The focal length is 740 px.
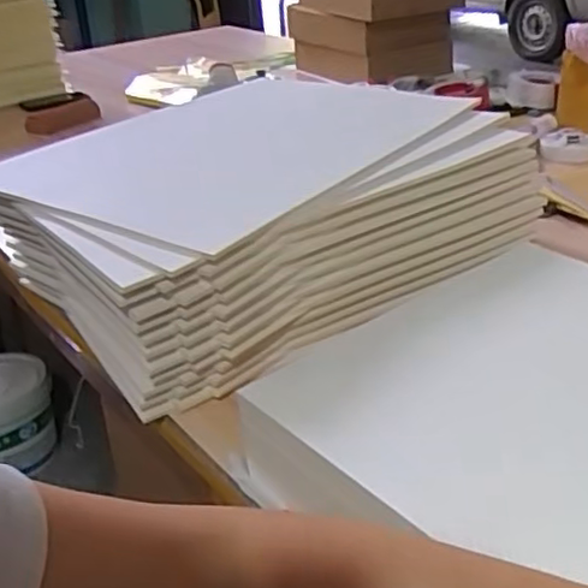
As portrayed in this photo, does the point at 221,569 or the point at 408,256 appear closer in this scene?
the point at 221,569

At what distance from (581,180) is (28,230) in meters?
0.872

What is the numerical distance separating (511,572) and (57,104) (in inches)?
75.74

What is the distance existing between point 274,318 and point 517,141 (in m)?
0.414

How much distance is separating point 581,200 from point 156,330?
2.442ft

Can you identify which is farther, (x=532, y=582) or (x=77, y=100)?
(x=77, y=100)

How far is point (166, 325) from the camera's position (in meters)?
0.681

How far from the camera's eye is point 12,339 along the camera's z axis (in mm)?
2335

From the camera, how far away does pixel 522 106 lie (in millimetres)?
1605

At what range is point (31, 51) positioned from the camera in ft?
6.473

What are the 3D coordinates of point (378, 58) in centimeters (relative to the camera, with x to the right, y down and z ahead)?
(23.2, -64.9, 201.2)

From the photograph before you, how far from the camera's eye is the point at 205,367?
2.368ft

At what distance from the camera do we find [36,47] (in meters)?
1.970

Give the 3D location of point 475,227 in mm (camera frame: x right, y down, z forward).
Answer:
(225, -82, 905)

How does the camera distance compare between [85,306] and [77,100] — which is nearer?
[85,306]

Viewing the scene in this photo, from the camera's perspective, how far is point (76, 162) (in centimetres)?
134.7

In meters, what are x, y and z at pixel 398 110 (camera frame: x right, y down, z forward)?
(0.170, -0.298, 1.183)

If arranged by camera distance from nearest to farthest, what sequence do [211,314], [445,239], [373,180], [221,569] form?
[221,569] < [211,314] < [373,180] < [445,239]

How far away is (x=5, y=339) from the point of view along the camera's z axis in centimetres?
233.1

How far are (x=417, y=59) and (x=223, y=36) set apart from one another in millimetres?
1022

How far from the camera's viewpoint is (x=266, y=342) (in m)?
0.751

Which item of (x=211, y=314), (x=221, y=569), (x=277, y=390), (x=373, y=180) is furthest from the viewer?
(x=373, y=180)

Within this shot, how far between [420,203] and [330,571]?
0.551 m
